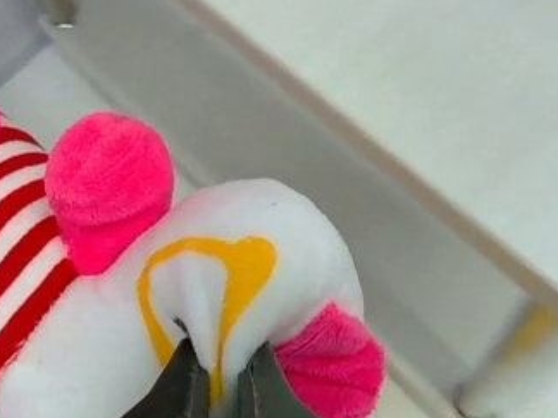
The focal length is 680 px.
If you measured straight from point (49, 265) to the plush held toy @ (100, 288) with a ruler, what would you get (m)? roughly 0.016 meters
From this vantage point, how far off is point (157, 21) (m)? roughly 0.576 meters
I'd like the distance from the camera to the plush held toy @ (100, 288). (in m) roughly 0.152 meters
